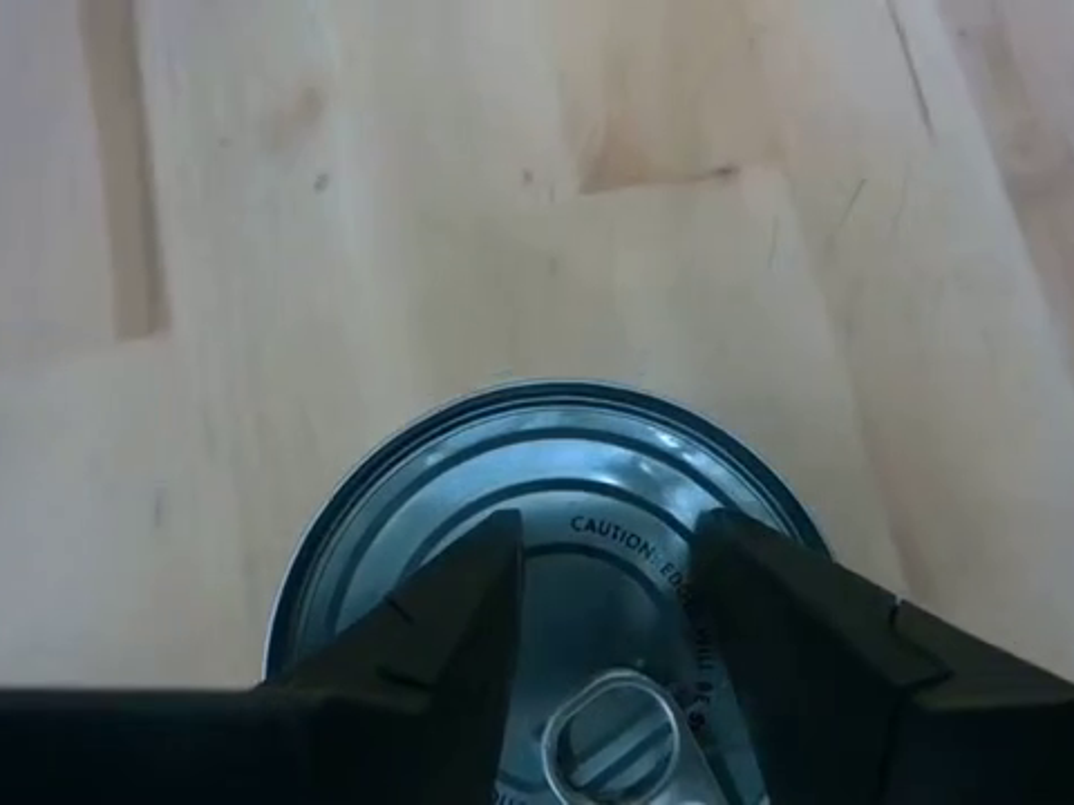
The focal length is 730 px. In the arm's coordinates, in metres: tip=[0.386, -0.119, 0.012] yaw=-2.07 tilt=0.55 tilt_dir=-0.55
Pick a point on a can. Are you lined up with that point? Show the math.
Can: at (585, 455)
Going straight down, the gripper lands at: (620, 534)
Error right in the image ≈ -0.005 m
Error up in the image ≈ 0.013 m
Image right, in the arm's axes = (cos(yaw), sin(yaw)) = (cos(-2.07), sin(-2.07)) = (-0.479, -0.878)
Image up, in the arm's axes = (-sin(yaw), cos(yaw)) = (0.878, -0.479)
Move = error right * image right + error up * image up = -0.005 * (-0.479, -0.878) + 0.013 * (0.878, -0.479) = (0.014, -0.002) m
Goal = tip + move = (0.386, -0.119) + (0.014, -0.002) = (0.400, -0.121) m
Length of the move = sqrt(0.014^2 + (-0.002)^2) = 0.014 m
Lined up (within 0.02 m)? 0.014 < 0.02, so yes
